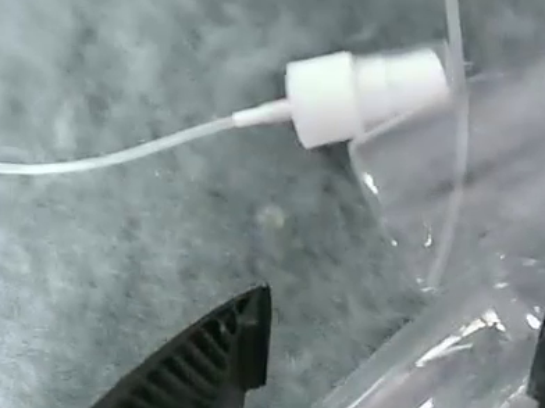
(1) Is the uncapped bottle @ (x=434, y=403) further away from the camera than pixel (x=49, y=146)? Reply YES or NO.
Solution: NO
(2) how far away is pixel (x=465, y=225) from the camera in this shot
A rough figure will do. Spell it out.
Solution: one hundred eighty-three millimetres
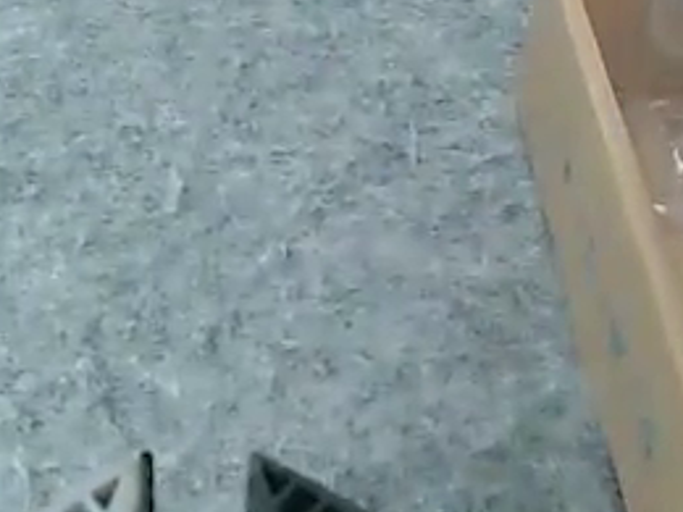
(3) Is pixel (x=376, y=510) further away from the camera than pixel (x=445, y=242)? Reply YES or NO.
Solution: NO
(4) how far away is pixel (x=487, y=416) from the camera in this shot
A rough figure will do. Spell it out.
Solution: two hundred seventy-six millimetres
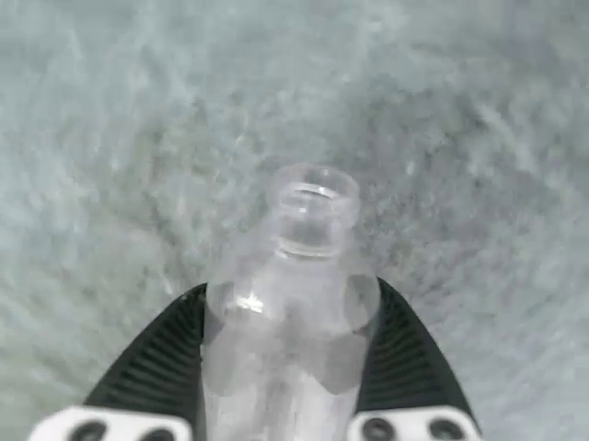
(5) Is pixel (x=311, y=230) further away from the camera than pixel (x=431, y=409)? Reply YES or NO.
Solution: YES
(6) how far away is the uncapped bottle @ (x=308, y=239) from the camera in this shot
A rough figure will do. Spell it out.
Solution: one hundred thirty-two millimetres
